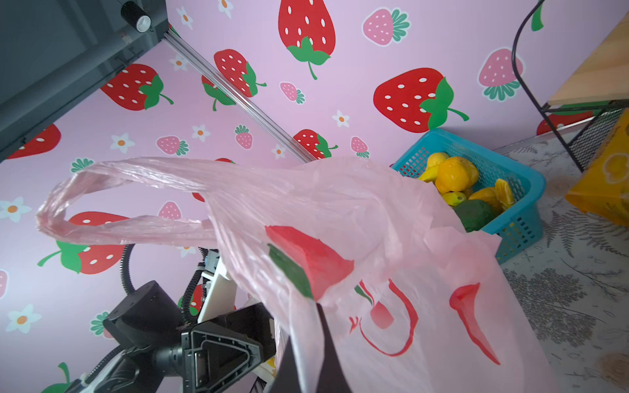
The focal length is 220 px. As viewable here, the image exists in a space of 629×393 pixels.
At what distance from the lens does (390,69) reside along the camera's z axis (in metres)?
0.53

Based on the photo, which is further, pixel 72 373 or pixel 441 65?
pixel 72 373

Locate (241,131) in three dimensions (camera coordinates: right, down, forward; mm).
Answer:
(-276, -226, 881)

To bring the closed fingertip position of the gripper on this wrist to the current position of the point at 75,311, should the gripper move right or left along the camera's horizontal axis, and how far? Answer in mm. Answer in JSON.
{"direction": "left", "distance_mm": 629}

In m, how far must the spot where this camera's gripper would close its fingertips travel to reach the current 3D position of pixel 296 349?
0.03

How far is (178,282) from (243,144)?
0.50 meters

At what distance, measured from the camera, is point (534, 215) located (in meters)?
0.30

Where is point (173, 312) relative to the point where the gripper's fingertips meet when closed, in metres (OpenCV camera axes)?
(-0.163, 0.085, 0.168)

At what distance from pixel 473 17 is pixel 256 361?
573mm

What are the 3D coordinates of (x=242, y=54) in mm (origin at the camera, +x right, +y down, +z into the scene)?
(-228, -427, 731)

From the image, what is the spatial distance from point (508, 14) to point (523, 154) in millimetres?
240

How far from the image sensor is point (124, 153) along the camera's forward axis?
2.293 ft

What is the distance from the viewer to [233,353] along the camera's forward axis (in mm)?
205

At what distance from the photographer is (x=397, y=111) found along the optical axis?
0.60 meters

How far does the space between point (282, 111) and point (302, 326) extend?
2.762ft

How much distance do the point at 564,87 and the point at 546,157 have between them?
20.9 centimetres

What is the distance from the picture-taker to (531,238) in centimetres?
32.6

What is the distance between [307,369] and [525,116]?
61.4 cm

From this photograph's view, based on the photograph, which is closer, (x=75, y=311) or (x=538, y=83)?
(x=538, y=83)

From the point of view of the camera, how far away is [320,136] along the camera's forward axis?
2.744 feet

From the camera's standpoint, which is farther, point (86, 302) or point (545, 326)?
point (86, 302)

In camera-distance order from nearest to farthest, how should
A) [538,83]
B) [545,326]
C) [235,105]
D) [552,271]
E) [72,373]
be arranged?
[545,326], [552,271], [538,83], [72,373], [235,105]

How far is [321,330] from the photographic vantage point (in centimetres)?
7.5

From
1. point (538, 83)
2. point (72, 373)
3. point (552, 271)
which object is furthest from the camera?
point (72, 373)

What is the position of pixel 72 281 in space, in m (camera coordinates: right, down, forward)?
(-0.646, 0.229, 0.595)

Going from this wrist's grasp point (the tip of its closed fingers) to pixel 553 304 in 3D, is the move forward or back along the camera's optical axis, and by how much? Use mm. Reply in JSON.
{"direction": "forward", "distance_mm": 186}

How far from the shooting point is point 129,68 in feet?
2.47
